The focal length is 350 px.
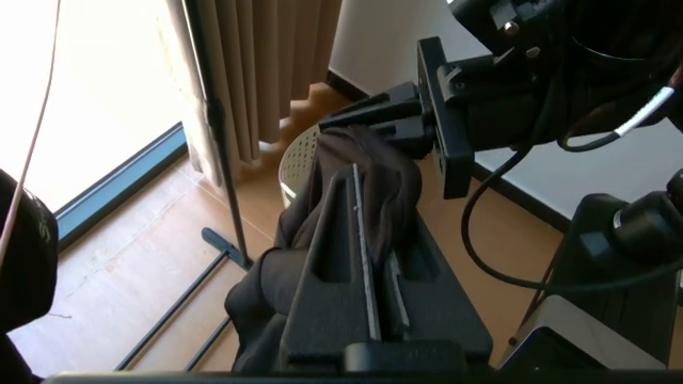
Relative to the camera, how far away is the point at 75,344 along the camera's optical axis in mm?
1041

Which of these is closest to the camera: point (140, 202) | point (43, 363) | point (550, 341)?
point (550, 341)

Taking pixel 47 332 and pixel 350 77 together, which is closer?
pixel 47 332

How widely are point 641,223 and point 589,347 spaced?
0.598 feet

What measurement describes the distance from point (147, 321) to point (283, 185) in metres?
0.620

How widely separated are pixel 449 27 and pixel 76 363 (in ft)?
5.176

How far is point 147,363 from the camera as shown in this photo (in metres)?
1.045

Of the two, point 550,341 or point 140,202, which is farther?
point 140,202

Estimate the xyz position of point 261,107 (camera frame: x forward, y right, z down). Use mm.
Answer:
(1260, -279, -306)

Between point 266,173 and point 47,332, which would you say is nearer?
point 47,332

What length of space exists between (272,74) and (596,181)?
4.032ft

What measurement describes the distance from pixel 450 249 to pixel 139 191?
4.063 feet

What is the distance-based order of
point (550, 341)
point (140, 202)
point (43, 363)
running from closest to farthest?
1. point (550, 341)
2. point (43, 363)
3. point (140, 202)

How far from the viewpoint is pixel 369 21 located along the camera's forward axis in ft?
4.391

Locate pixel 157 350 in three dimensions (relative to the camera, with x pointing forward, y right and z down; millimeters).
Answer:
(1067, -562, 493)

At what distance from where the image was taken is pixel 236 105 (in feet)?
3.731

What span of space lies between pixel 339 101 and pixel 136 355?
4.276 feet

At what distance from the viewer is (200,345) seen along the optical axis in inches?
43.01

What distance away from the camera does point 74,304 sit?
3.592 ft

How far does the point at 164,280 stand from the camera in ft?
3.853

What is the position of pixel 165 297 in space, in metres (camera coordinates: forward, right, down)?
(1.146, -0.574, 0.350)

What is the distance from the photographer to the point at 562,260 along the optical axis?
0.487 metres

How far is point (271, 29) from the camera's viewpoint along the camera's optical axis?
1003 mm
